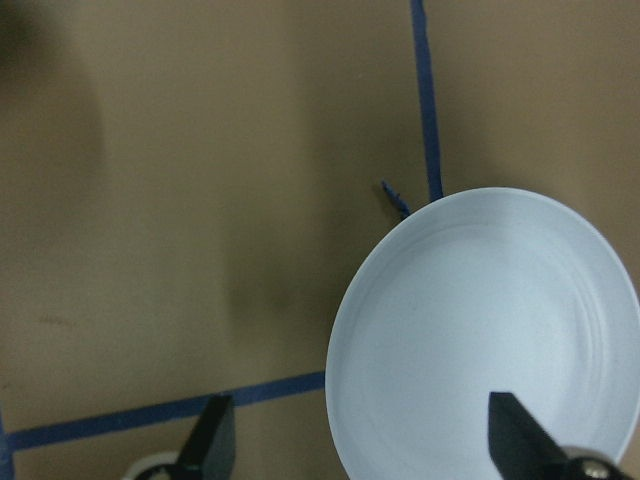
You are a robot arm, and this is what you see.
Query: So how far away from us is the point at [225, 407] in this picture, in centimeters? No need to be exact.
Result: It's about 14 centimeters away.
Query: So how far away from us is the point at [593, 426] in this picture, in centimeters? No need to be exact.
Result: It's about 30 centimeters away.
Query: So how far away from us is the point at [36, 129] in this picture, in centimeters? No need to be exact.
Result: It's about 24 centimeters away.
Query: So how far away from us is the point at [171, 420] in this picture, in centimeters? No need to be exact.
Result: It's about 26 centimeters away.
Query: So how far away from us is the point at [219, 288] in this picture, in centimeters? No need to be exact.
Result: It's about 26 centimeters away.
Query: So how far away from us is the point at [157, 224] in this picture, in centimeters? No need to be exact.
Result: It's about 26 centimeters away.
